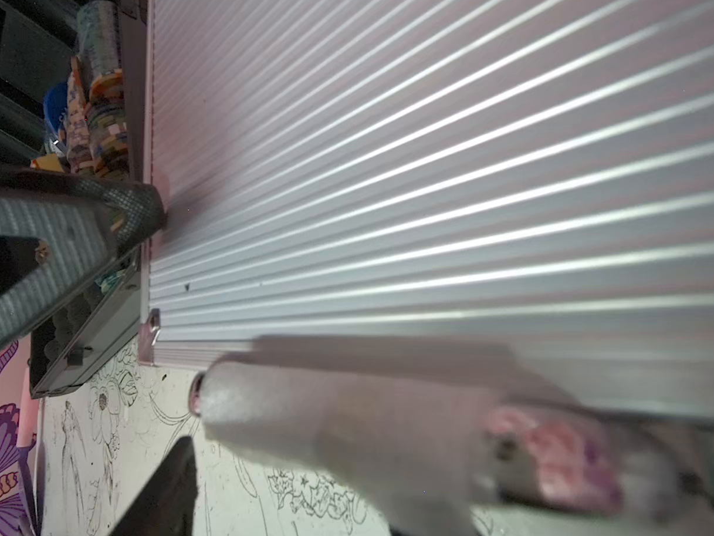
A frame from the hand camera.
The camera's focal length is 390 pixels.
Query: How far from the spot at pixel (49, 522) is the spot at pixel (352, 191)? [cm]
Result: 63.2 centimetres
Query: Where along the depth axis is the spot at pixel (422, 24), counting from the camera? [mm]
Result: 71 millimetres
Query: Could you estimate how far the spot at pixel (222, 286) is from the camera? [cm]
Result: 11.2 centimetres
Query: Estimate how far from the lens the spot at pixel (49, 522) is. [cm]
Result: 46.6 centimetres
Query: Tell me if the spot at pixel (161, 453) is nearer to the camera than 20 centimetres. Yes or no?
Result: no
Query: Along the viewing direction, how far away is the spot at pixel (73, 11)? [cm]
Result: 29.2 centimetres
